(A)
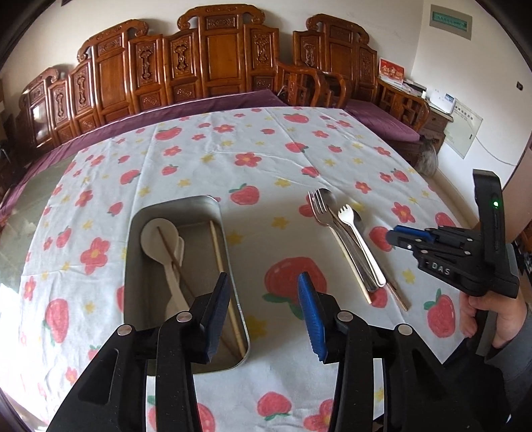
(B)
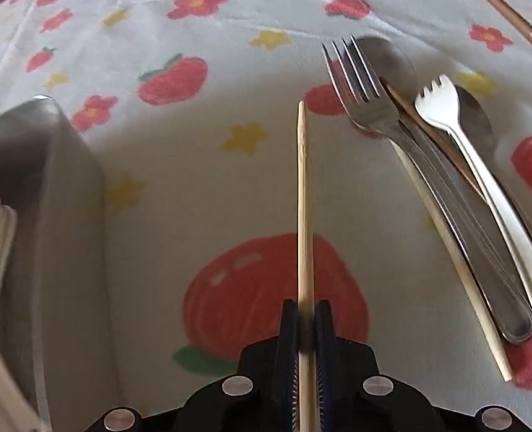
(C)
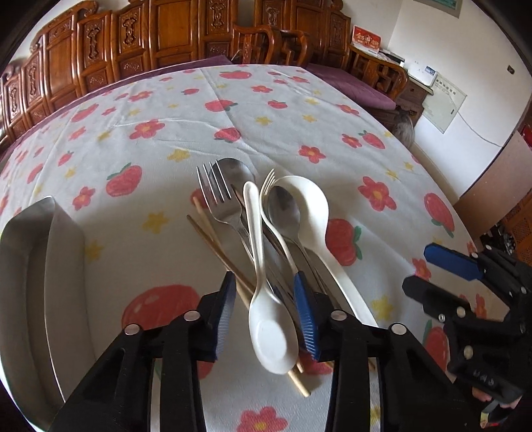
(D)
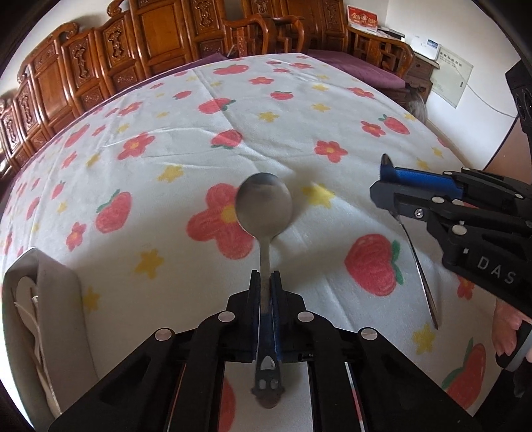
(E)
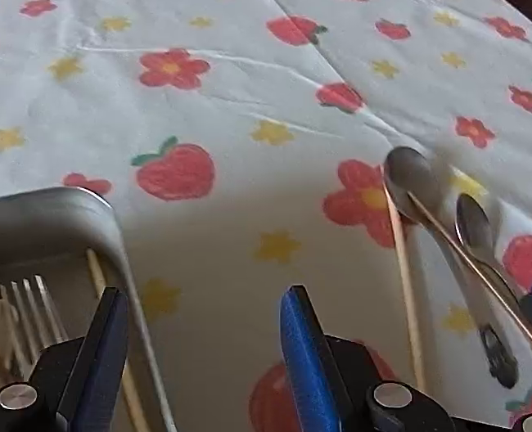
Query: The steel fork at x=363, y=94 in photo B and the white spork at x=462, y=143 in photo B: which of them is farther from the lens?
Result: The steel fork
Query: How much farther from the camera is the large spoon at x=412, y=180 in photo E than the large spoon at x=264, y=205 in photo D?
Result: 6.3 in
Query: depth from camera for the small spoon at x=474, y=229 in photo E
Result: 11.5 in
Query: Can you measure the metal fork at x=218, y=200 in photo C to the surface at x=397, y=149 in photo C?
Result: 13.2 in
